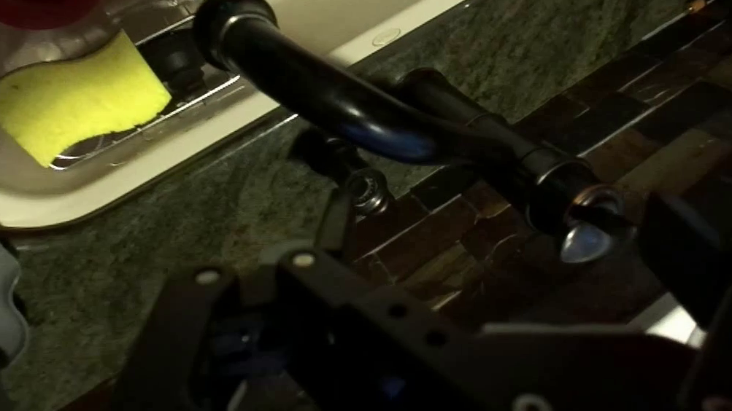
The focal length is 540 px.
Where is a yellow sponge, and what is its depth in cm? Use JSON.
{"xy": [59, 103], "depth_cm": 41.9}
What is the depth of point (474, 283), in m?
0.434
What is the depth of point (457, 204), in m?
0.506
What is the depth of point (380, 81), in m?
0.483
